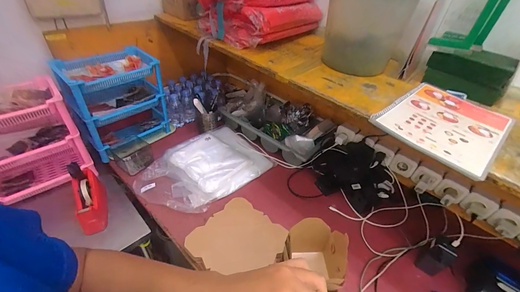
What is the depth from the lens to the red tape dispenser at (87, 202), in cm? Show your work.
Edge pixels: (74, 161), (88, 235)
Real size parallel to the image plane ≈ 24.3 cm
Size in the image = √((88 − 74)² + (235 − 161)²) = 75 px
Focal length ≈ 250 px
Depth = focal length × real size ÷ size in the image = 250 × 24.3 ÷ 75 = 81.0 cm
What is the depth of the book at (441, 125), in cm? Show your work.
Edge pixels: (371, 114), (487, 175)
Real size parallel to the image plane ≈ 31.3 cm
Size in the image = √((487 − 371)² + (175 − 114)²) = 131 px
Depth = focal length × real size ÷ size in the image = 250 × 31.3 ÷ 131 = 59.7 cm
